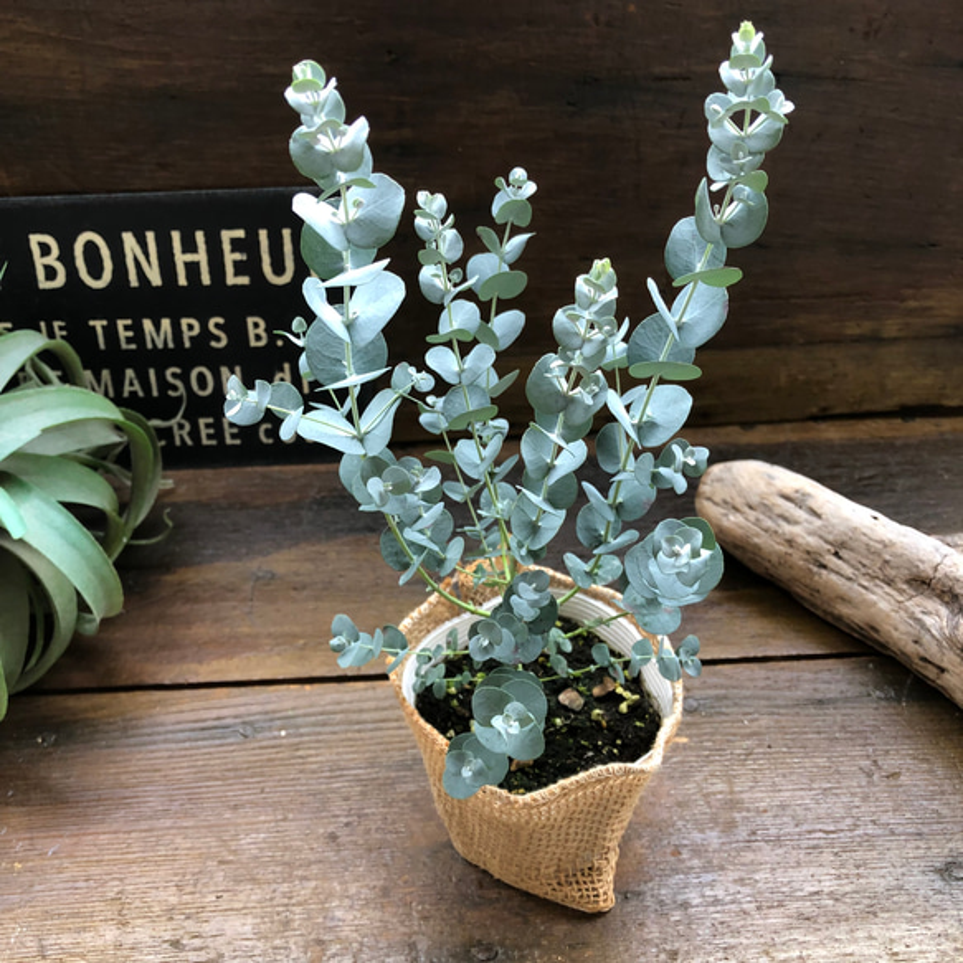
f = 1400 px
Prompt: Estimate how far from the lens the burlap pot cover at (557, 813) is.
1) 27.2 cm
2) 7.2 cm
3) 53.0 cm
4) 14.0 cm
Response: 3

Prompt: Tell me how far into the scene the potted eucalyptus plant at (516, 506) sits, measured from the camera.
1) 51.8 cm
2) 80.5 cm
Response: 1

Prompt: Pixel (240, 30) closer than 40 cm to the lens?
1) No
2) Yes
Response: 1

